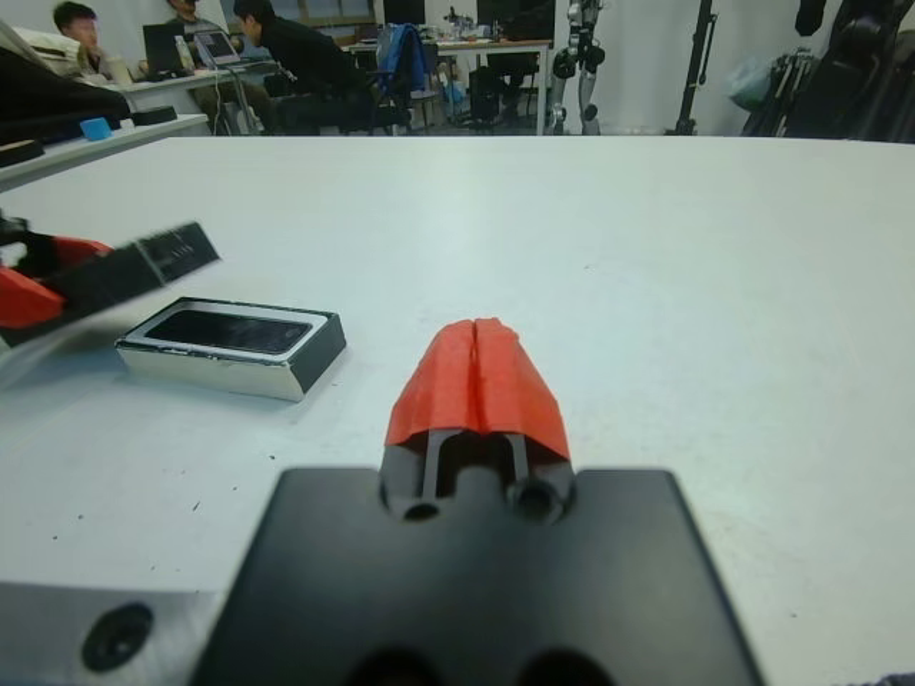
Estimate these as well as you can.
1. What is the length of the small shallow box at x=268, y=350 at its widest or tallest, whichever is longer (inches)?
4.2 inches
